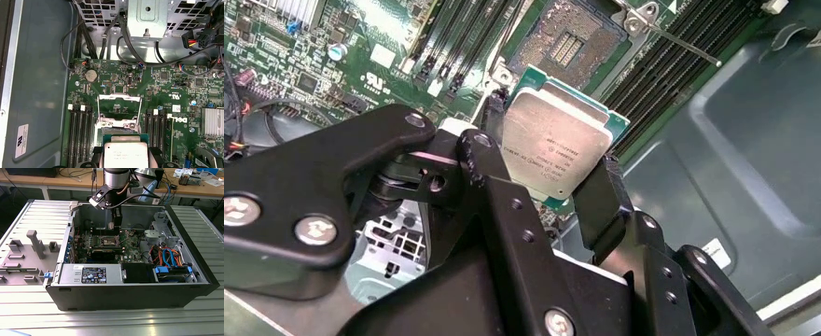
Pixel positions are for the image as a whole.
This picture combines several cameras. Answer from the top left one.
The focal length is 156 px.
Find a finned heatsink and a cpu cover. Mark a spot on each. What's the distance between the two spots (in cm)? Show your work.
Finned heatsink: at (217, 121), depth ≈ 24.1 cm
Cpu cover: at (118, 96), depth ≈ 25.8 cm
Difference across the image ≈ 15.8 cm
Depth difference = 25.8 - 24.1 = 1.7 cm
Distance = sqrt(difference across the image^2 + depth difference^2) = sqrt(15.8^2 + 1.7^2) = 15.9 cm
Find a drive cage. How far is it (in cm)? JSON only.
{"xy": [145, 13], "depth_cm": 18.9}
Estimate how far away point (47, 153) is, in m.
0.213
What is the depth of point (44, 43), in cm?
18.5
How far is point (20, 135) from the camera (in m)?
0.152
